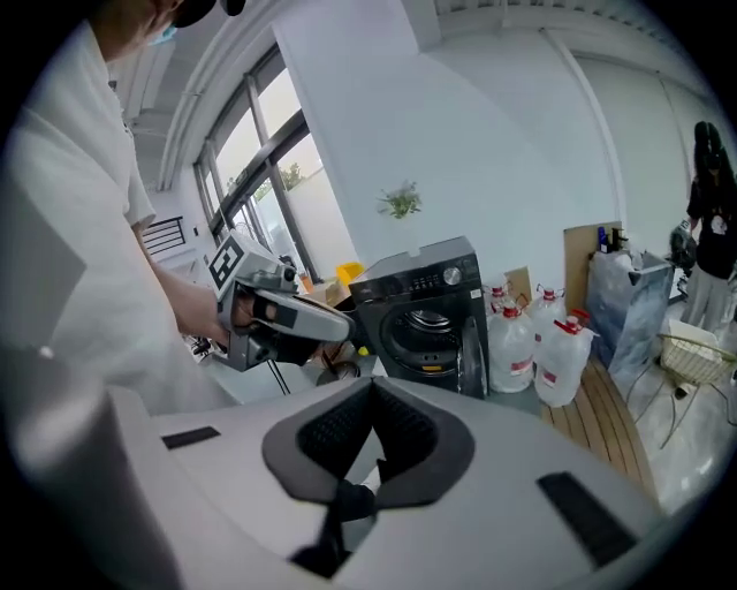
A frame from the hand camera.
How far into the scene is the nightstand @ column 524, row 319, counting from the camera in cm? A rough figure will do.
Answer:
not in this picture
Estimate depth: point column 362, row 368. Give it in cm. A rough figure will do.
Answer:
151 centimetres
At which pixel can you see any machine, and how far away, in cm?
Answer:
column 416, row 309, 74 centimetres
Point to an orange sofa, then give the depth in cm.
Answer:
no orange sofa visible
Please compare point column 301, row 312 and point column 309, row 233 and say which is nearer to the camera.
Answer:
point column 301, row 312
